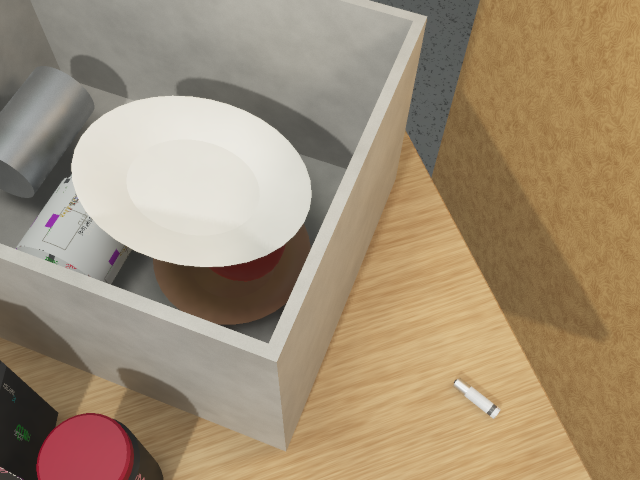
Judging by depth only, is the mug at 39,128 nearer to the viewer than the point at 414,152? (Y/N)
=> Y
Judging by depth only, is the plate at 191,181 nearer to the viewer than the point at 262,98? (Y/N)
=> Y
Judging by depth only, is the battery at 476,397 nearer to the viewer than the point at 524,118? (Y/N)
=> Y
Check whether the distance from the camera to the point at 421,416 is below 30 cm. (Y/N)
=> N
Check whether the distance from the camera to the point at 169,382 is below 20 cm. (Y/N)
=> N
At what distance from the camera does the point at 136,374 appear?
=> Relative to the camera, the point at 136,374 sits at a depth of 55.4 cm.
